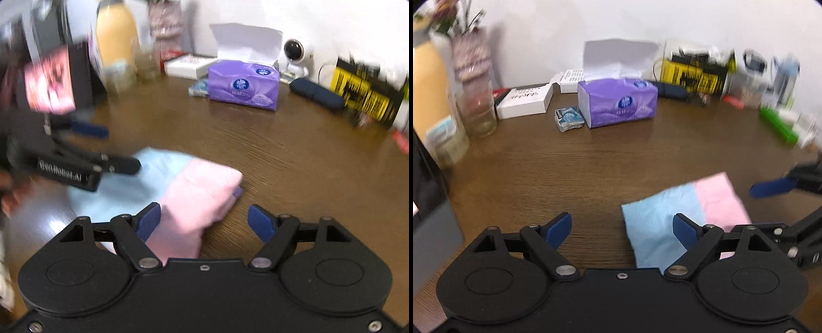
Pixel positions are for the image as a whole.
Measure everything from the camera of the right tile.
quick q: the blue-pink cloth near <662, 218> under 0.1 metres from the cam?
No
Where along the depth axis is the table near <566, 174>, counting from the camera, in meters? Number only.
0.256
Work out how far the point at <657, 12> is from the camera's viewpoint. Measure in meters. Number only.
0.406
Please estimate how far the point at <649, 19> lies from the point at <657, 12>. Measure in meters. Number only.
0.035
